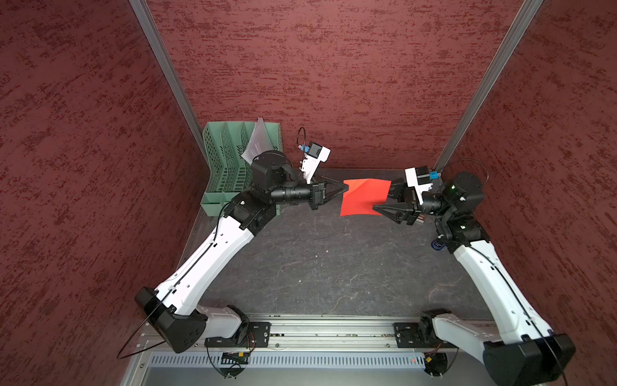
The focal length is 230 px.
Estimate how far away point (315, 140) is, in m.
1.13
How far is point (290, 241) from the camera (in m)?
0.97
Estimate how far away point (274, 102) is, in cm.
97.5
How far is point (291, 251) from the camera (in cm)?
94.3
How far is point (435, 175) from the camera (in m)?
0.49
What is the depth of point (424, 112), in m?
1.01
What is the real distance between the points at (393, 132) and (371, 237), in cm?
50.3
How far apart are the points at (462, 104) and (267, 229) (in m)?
0.98
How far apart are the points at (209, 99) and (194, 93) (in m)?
0.06
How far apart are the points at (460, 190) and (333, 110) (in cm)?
66.1
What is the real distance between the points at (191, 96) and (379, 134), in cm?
83.2
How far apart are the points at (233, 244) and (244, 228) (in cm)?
3.5
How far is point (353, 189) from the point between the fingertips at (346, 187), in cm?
2.0
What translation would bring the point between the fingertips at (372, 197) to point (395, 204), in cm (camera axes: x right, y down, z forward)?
4.3, 1.3, -4.0
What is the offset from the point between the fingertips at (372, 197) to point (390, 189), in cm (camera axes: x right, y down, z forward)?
5.2, -2.1, 2.6
